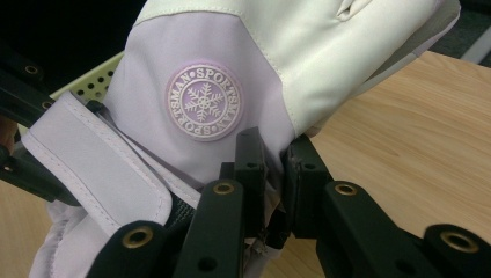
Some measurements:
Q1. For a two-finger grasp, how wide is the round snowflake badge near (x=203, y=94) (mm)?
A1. A grasp on the round snowflake badge near (x=203, y=94) requires a jaw opening of about 27mm.

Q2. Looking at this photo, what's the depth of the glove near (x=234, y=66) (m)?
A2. The depth of the glove near (x=234, y=66) is 0.09m.

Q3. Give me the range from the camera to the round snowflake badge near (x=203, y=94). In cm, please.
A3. Relative to the camera, the round snowflake badge near (x=203, y=94) sits at a depth of 9cm.

